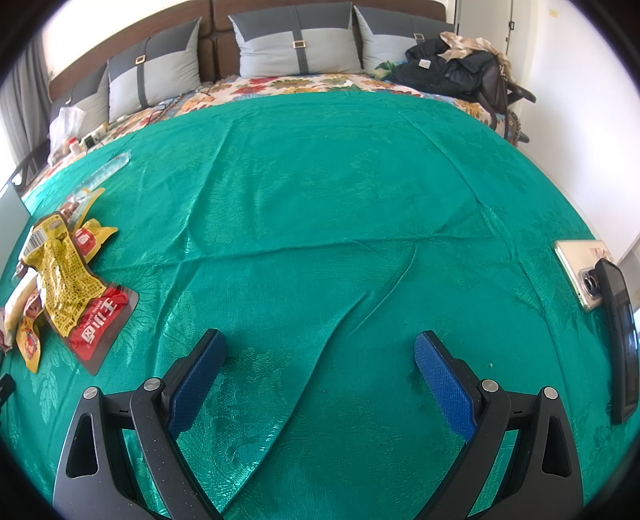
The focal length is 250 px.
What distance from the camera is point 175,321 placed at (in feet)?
0.39

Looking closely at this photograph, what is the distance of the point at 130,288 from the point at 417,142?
0.31 meters

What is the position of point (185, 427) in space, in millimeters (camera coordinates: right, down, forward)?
(-44, 54, 61)

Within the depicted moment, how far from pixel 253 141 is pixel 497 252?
0.26 m

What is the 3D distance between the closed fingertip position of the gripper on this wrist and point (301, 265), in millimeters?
40

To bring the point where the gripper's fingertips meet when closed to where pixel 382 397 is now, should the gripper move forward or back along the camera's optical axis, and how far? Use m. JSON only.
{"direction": "back", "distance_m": 0.032}

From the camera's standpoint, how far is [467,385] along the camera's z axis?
2.58 inches

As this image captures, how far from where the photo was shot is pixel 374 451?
0.08 m

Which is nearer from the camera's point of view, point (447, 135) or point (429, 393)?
point (429, 393)

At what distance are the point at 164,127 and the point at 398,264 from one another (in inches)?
17.56

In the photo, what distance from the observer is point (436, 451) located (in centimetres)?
7.9

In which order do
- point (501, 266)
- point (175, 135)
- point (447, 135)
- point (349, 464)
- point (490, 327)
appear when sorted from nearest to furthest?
point (349, 464), point (490, 327), point (501, 266), point (447, 135), point (175, 135)

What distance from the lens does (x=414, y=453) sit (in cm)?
7.9

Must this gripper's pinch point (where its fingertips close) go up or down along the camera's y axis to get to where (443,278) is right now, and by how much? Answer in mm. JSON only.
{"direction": "up", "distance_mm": 29}

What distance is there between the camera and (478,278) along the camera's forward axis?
0.13m

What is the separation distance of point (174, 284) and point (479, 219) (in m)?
0.23

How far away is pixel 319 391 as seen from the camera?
0.10 m

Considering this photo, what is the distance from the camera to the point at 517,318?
0.11 m

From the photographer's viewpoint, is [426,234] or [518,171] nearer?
[426,234]

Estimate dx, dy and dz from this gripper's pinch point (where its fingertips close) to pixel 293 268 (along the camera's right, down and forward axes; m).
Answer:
(-0.014, -0.035, 0.011)

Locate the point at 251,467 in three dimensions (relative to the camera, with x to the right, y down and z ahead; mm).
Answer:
(-28, 88, 77)

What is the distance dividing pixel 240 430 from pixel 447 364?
0.09 metres

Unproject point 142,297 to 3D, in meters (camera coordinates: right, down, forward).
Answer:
(-0.112, 0.021, 0.129)

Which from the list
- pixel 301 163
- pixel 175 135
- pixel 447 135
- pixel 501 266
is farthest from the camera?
pixel 175 135

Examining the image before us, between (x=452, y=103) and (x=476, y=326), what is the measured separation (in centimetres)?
90.5

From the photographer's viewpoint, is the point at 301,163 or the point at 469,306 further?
the point at 301,163

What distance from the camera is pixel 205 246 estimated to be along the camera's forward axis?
0.500 feet
